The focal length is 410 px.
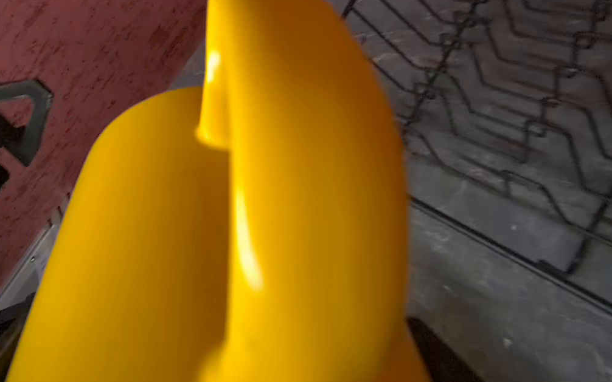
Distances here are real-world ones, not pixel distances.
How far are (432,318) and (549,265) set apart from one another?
91mm

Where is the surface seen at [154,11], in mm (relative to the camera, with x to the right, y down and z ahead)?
(-256, -284, 629)

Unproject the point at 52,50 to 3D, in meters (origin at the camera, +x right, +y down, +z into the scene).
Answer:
(-0.393, -0.199, 0.548)

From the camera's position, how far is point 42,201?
26.57 inches

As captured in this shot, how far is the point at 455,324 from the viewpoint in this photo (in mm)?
380

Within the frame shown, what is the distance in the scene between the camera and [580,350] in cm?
34.7

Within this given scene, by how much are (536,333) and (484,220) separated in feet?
0.261

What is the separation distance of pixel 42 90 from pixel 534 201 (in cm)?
37.2

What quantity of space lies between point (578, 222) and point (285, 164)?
0.368 metres

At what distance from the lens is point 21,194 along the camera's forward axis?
638 mm

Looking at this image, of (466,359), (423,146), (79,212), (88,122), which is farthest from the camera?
(88,122)

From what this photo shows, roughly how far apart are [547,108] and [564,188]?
65mm

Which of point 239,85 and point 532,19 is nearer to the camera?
point 239,85

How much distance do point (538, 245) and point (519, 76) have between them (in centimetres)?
13.8

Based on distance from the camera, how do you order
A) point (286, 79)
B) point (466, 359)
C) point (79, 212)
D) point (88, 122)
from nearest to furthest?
point (286, 79) → point (79, 212) → point (466, 359) → point (88, 122)

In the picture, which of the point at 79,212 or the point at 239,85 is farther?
the point at 79,212

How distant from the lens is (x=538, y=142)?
38.8cm

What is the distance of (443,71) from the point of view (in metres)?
0.424

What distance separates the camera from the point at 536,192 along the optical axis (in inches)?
14.92

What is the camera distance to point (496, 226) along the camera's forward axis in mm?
387

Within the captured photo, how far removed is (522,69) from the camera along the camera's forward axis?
408 millimetres

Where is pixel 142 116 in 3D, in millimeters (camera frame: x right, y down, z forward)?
(-41, -17, 95)

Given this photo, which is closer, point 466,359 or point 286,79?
point 286,79
